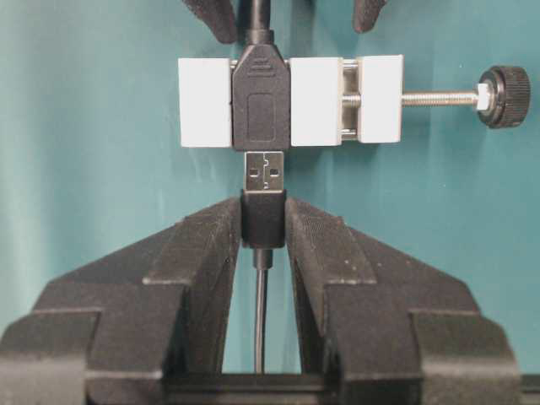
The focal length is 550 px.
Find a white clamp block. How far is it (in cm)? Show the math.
Pixel: (205, 78)
Edge pixels: (204, 58), (205, 146)
Span in pixels = √((205 − 204)² + (146 − 58)²) = 88 px
Real span ≈ 2.7 cm
Depth = focal length × real span ÷ span in pixels = 550 × 2.7 ÷ 88 = 16.9 cm
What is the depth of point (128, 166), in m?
0.182
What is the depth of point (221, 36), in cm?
17.2
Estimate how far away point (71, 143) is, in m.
0.179
